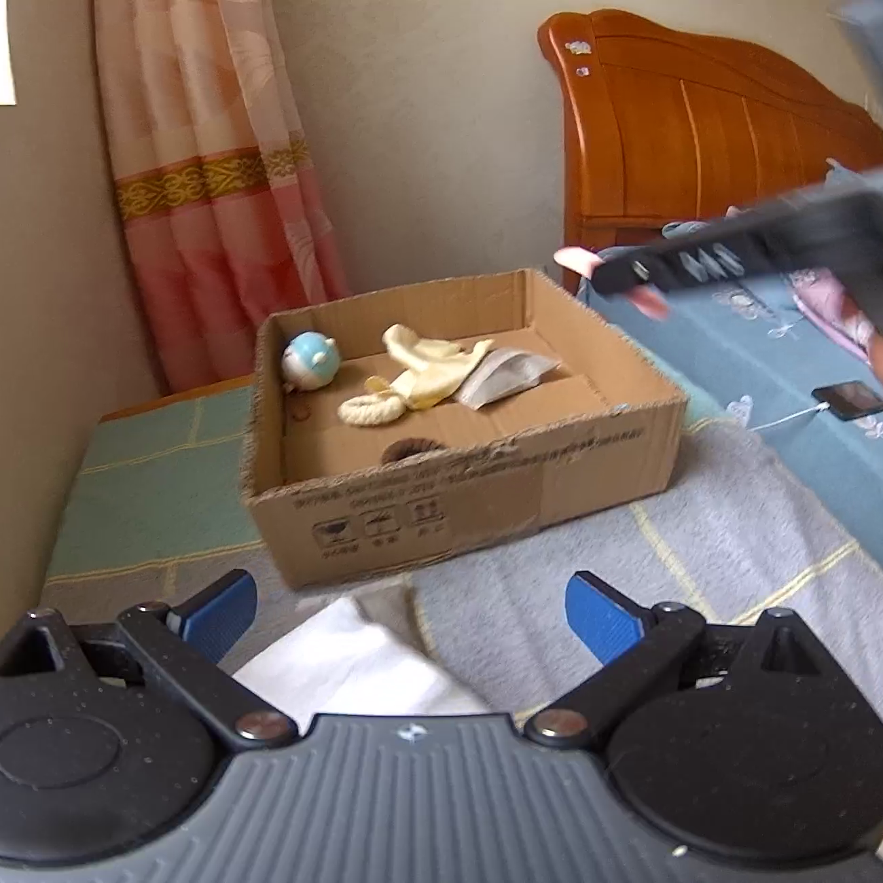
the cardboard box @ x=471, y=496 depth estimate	27 centimeters
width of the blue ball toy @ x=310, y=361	5 centimeters
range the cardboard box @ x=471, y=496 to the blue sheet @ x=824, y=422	62 centimeters
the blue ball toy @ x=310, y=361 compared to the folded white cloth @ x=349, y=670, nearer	the folded white cloth
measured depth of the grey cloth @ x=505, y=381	38 centimeters
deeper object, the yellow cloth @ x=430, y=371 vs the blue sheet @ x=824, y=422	the blue sheet
